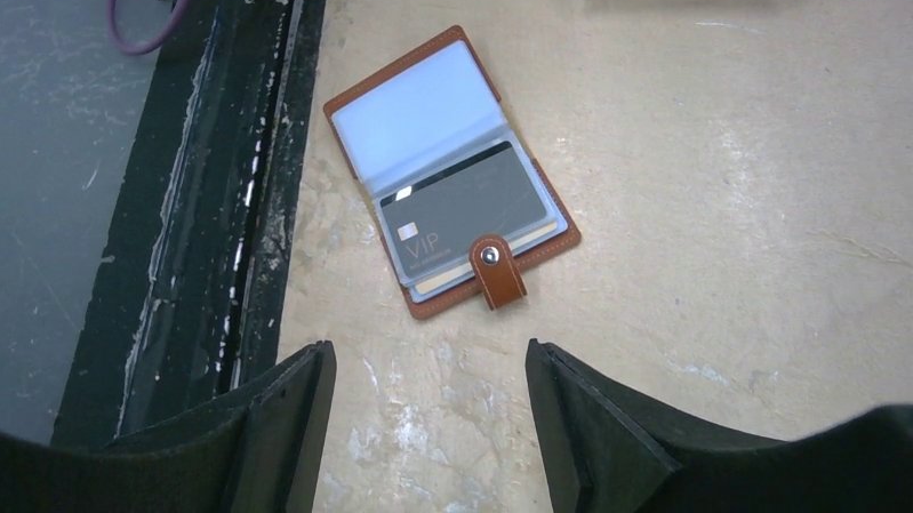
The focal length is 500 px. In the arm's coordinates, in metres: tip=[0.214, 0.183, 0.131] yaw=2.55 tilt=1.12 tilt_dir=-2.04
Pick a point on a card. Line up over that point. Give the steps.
Card: at (470, 209)
Going straight down, the gripper lands at: (491, 359)
Gap right in the image ≈ -0.008 m
Gap up in the image ≈ 0.082 m
Image right, in the arm's axes = (cos(yaw), sin(yaw)) = (cos(2.55), sin(2.55)) = (-0.830, 0.558)
Image up, in the arm's axes = (-sin(yaw), cos(yaw)) = (-0.558, -0.830)
Move = gap right × image right + gap up × image up = -0.008 × (-0.830, 0.558) + 0.082 × (-0.558, -0.830) = (-0.039, -0.073) m
Goal = tip + move = (0.214, 0.183) + (-0.039, -0.073) = (0.175, 0.110) m
Length of the move = √((-0.039)² + (-0.073)²) = 0.083 m
Lined up to begin with (within 0.02 m)? 0.083 ≥ 0.02, so no
